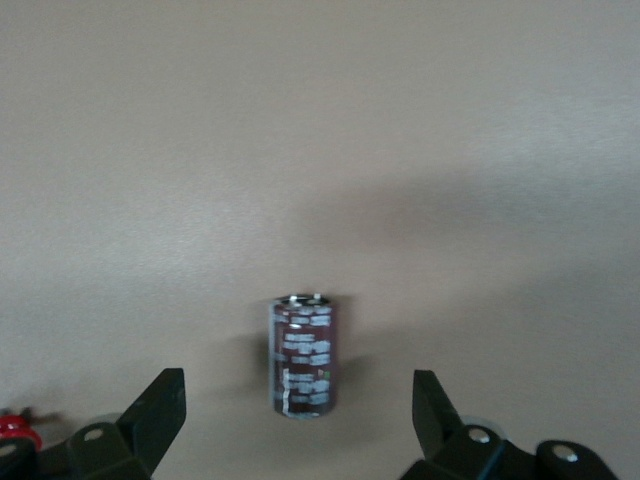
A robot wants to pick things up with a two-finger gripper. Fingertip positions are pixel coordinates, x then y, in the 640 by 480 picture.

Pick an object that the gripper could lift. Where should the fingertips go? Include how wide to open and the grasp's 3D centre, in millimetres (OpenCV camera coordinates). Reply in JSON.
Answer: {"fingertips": [[254, 345], [362, 347]], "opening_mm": 50, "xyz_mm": [-7, 47, 177]}

